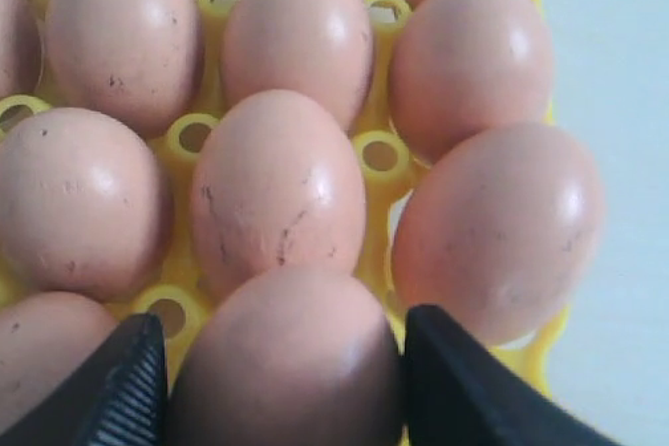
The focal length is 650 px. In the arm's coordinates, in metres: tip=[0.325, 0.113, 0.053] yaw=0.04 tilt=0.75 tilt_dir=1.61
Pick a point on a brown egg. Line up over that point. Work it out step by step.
Brown egg: at (284, 414)
Going straight down, the gripper lands at: (282, 361)
Offset right in the picture: about 0.000 m
Offset up in the picture: about -0.011 m
Picture right, in the arm's axes = (cos(yaw), sin(yaw)) = (cos(0.04), sin(0.04)) = (0.999, 0.040)
Picture up, in the arm's axes = (-sin(yaw), cos(yaw)) = (-0.040, 0.999)
Move = offset right * picture right + offset up * picture up = 0.000 * (0.999, 0.040) + (-0.011) * (-0.040, 0.999) = (0.000, -0.011) m
New position = tip + move = (0.325, 0.113) + (0.000, -0.011) = (0.325, 0.102) m
Distance to move = sqrt(0.000^2 + (-0.011)^2) = 0.011 m
Lined up before the move (within 0.02 m)? 0.011 < 0.02, so yes
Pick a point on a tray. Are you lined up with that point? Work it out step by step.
Tray: at (189, 137)
Going straight down, the gripper lands at: (282, 361)
Offset right in the picture: about -0.024 m
Offset up in the picture: about 0.060 m
Picture right, in the arm's axes = (cos(yaw), sin(yaw)) = (cos(0.04), sin(0.04)) = (0.999, 0.040)
Picture up, in the arm's axes = (-sin(yaw), cos(yaw)) = (-0.040, 0.999)
Move = offset right * picture right + offset up * picture up = -0.024 * (0.999, 0.040) + 0.060 * (-0.040, 0.999) = (-0.026, 0.059) m
New position = tip + move = (0.325, 0.113) + (-0.026, 0.059) = (0.299, 0.172) m
Distance to move = sqrt((-0.026)^2 + 0.059^2) = 0.064 m
Lined up (within 0.02 m)? 0.064 >= 0.02, so no
